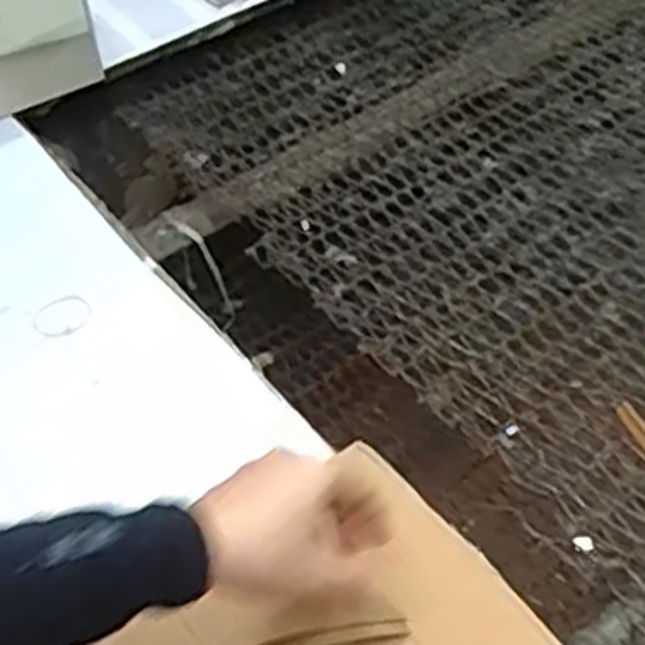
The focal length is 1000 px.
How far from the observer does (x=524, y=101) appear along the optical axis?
0.943m

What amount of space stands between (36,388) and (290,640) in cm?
26.9

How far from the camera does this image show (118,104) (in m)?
0.964

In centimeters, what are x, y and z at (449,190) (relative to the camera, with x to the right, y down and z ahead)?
(11.2, -11.6, 86.8)

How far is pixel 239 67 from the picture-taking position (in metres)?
0.999

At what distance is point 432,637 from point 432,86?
1.939 ft

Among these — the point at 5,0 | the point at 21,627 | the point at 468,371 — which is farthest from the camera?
the point at 5,0

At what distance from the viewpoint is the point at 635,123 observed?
0.909 m

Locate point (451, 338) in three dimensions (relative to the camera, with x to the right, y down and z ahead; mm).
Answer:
(98, 12, 748)

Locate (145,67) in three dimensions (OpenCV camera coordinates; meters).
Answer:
(-0.165, -0.242, 0.956)

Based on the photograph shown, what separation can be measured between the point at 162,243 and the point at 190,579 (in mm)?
538

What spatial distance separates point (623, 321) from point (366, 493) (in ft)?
1.026

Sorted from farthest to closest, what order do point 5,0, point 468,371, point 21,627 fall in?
point 5,0 → point 468,371 → point 21,627

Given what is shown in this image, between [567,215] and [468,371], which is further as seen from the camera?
[567,215]

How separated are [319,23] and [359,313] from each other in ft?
1.346

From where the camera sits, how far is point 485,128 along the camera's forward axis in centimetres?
92.1

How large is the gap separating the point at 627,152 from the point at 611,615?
1.456ft

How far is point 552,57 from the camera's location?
98.7 cm

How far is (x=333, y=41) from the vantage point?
3.350ft

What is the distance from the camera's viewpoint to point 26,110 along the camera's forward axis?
0.904m

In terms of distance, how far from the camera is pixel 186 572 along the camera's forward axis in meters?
0.443

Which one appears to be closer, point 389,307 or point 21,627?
point 21,627

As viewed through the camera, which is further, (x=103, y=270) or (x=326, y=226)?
(x=326, y=226)
